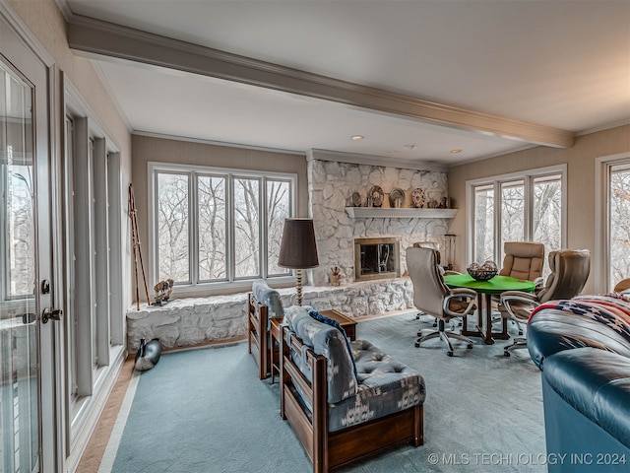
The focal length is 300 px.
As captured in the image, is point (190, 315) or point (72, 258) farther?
point (190, 315)

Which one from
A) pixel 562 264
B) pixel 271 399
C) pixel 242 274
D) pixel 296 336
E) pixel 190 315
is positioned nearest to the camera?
pixel 296 336

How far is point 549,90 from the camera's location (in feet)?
8.82

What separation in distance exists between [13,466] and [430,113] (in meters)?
3.55

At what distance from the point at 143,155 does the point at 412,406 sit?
3908mm

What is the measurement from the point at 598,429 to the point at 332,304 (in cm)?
363

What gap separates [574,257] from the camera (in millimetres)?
2920

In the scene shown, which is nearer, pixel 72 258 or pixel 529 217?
pixel 72 258

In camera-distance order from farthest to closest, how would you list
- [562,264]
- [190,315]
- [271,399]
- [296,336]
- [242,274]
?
[242,274]
[190,315]
[562,264]
[271,399]
[296,336]

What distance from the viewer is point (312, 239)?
2.95 meters

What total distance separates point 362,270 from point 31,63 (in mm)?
4470

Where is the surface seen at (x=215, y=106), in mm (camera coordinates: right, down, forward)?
(-971, -1258, 2938)

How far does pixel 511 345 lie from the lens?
330cm

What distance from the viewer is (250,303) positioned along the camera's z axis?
11.0 feet

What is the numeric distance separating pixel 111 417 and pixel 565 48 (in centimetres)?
414

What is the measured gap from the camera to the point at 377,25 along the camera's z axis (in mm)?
1814

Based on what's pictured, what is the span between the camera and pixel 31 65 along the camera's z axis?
1343mm

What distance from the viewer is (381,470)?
1.71 meters

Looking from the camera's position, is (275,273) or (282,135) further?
(275,273)

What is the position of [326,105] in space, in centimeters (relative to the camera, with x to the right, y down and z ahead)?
(10, -111, 258)

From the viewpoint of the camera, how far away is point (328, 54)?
2.11 meters

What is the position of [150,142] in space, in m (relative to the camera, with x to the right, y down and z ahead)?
(-2.07, -1.18, 3.79)

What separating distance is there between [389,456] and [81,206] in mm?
2611
